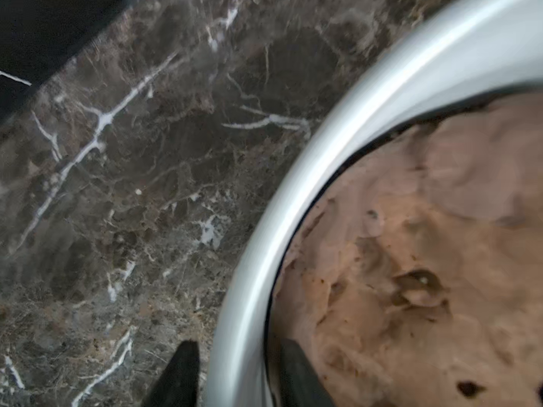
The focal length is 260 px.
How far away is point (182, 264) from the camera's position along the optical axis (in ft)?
0.772

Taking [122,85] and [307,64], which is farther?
[122,85]

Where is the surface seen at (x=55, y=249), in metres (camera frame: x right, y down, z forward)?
(-0.237, 0.047, 0.254)

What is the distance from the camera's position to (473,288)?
0.092m

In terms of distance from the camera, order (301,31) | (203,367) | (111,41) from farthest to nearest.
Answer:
(111,41), (301,31), (203,367)

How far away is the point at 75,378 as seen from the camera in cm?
23.6

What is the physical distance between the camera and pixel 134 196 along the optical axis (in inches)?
9.77

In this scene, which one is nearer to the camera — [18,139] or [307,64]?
[307,64]

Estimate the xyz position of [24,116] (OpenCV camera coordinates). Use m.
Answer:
(-0.302, -0.100, 0.278)

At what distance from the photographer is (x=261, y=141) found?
0.239 meters

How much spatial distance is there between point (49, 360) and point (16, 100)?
11.53 inches

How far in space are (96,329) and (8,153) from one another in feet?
0.761

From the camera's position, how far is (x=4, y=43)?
9.76 inches

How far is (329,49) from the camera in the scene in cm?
24.0

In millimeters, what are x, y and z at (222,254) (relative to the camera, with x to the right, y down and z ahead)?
(-46, 44, 232)

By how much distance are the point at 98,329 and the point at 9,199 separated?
186 millimetres

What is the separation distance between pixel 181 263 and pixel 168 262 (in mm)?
14

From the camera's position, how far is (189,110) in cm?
25.0

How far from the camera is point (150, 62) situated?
0.857ft

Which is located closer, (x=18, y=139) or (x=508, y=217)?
(x=508, y=217)

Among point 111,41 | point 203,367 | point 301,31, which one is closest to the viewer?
point 203,367

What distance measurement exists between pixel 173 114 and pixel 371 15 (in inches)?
7.79

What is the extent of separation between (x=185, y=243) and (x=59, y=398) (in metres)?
0.203
